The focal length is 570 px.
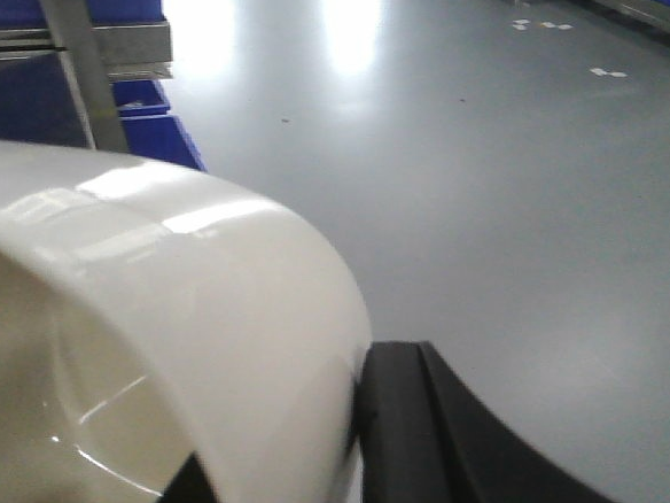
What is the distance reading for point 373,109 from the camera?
1.844 meters

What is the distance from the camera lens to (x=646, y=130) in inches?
105.27

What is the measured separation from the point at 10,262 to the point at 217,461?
0.110m

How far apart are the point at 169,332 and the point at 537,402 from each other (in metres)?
1.448

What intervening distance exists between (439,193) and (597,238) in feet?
1.491

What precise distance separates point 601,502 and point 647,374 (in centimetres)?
193.0

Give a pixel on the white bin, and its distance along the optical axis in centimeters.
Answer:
[202,306], 8.5 centimeters

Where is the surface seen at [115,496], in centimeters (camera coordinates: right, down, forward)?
(-6.1, 6.8, 16.2)

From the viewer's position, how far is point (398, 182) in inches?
63.71

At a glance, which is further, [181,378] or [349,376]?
[349,376]

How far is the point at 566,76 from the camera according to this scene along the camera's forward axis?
2.262m

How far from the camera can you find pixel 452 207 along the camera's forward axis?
5.224 ft

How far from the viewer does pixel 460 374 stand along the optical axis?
147.8cm

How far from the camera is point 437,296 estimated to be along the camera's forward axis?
143.7cm

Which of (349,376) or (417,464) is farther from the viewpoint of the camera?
(349,376)

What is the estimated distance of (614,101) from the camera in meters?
2.242

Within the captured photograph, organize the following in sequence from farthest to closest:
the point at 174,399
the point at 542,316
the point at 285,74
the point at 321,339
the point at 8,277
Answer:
1. the point at 285,74
2. the point at 542,316
3. the point at 8,277
4. the point at 321,339
5. the point at 174,399

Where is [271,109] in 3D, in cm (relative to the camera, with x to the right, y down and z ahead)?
(-20.4, -45.6, 180.7)
